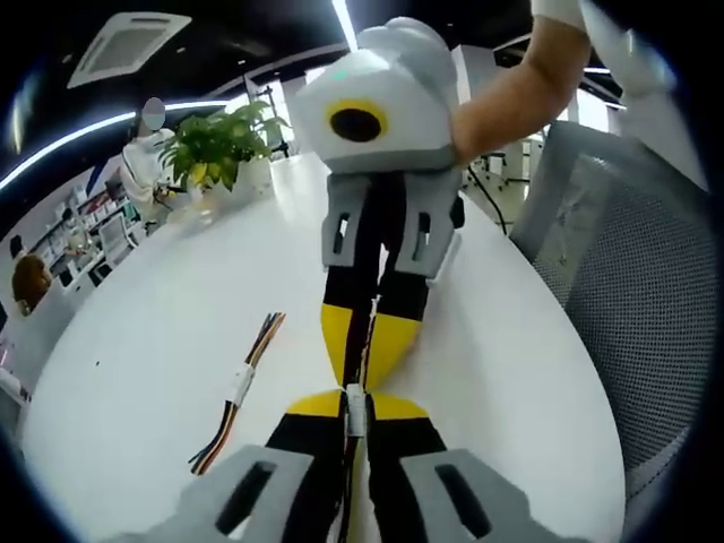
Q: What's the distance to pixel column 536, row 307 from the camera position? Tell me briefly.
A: Looks like 16.6 cm.
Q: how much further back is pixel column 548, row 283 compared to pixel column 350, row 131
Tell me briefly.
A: 9.6 cm, approximately.
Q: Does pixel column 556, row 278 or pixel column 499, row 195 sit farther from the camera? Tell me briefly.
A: It's pixel column 499, row 195.
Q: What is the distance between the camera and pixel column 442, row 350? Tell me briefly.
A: That's 15.8 cm.
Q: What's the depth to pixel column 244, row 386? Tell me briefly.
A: 15.2 cm.
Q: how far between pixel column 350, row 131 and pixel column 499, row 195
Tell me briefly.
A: It's about 315.1 cm.
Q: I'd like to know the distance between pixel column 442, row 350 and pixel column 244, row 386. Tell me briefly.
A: Just about 14.8 cm.
